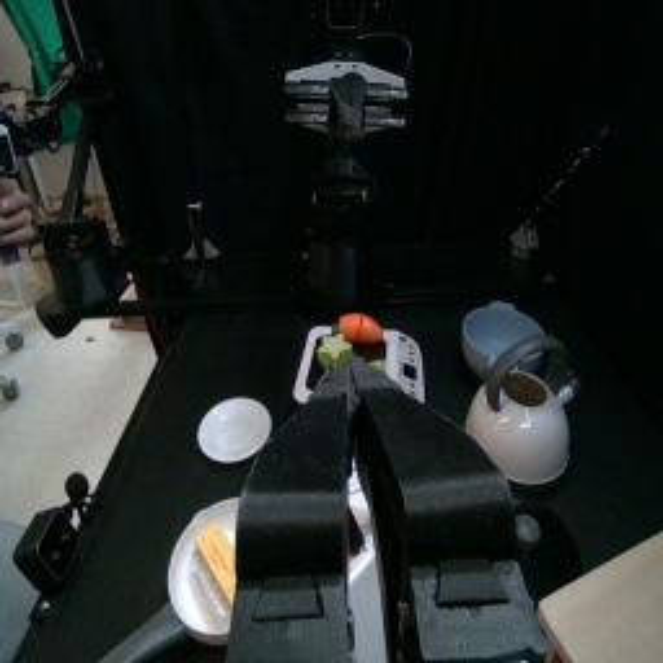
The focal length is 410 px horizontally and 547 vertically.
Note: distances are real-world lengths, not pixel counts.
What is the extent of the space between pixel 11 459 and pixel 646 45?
6.446 ft

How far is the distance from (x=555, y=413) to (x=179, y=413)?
496mm

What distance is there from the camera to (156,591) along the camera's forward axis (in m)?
0.403

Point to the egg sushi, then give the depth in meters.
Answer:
(216,558), 0.387 meters

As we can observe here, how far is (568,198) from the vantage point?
0.798 metres

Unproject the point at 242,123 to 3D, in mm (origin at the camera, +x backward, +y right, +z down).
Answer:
(-842, -190, -322)

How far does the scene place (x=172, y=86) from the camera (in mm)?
797

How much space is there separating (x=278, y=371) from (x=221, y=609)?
1.030 feet

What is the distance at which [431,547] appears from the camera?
0.071 m

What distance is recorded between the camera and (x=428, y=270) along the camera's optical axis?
90.4 cm

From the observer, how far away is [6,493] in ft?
4.422

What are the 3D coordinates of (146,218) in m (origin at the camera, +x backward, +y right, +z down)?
(-0.893, -0.414, -0.184)

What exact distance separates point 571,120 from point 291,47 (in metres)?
0.555

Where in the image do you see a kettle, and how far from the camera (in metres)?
(527, 415), 0.467 metres

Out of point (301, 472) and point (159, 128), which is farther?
point (159, 128)

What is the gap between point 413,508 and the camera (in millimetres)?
73

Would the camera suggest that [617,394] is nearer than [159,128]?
Yes

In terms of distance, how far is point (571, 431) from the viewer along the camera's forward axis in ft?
1.806

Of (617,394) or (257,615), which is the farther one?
(617,394)
